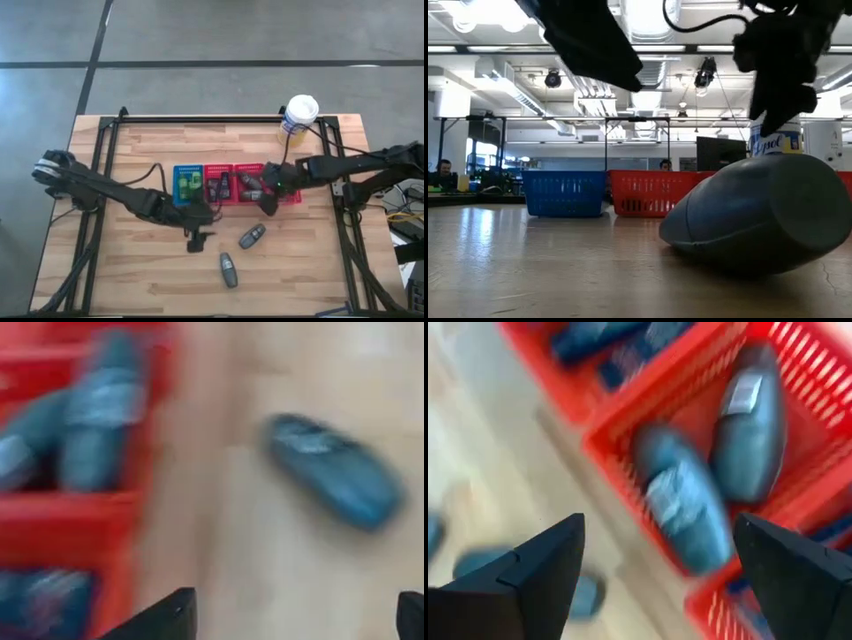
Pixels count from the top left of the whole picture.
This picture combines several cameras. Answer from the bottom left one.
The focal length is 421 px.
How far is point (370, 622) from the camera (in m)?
0.248
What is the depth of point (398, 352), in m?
0.340
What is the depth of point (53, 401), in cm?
26.7
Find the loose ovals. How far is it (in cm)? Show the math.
Pixel: (335, 470)
Edge pixels: (308, 494), (353, 440)
Span in the image = sqrt((353 - 308)^2 + (494 - 440)^2) = 70 px
Physical span ≈ 4.2 cm
Depth = focal length * physical span / span in the image = 421 * 4.2 / 70 = 25.3 cm
